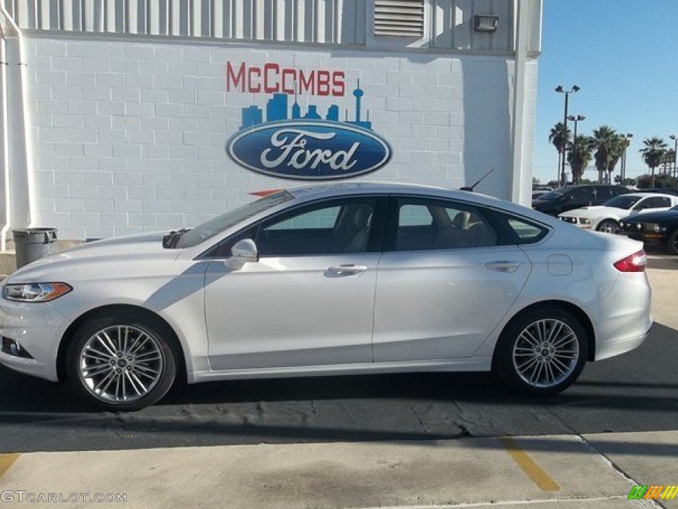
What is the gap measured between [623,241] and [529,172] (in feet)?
19.1

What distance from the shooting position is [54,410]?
467cm

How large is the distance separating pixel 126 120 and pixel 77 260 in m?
5.99

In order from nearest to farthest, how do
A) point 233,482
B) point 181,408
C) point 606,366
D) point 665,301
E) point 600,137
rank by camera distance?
point 233,482
point 181,408
point 606,366
point 665,301
point 600,137

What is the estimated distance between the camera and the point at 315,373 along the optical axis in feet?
15.4

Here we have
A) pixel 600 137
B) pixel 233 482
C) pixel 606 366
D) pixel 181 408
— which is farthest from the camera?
pixel 600 137

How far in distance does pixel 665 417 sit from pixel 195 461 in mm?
3318

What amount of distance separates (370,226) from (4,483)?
2.83 meters

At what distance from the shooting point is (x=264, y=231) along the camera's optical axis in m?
4.70

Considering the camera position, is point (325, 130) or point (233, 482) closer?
point (233, 482)

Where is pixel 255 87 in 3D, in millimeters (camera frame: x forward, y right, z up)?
(10261, -1301, 2607)

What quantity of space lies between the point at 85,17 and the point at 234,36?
7.29 feet

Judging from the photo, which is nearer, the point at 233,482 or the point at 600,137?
the point at 233,482

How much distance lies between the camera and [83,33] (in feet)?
32.4

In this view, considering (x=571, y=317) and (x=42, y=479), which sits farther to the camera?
(x=571, y=317)

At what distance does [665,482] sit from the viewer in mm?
3798

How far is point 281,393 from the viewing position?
5.08m

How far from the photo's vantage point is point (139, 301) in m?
4.42

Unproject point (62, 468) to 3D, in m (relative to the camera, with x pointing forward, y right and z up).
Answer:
(3.85, -1.62, -1.25)

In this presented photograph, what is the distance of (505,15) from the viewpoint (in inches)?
420

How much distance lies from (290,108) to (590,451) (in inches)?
296

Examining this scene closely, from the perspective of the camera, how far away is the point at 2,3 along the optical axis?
376 inches

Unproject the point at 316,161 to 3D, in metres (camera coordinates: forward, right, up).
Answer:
(10.47, -0.36, 1.48)
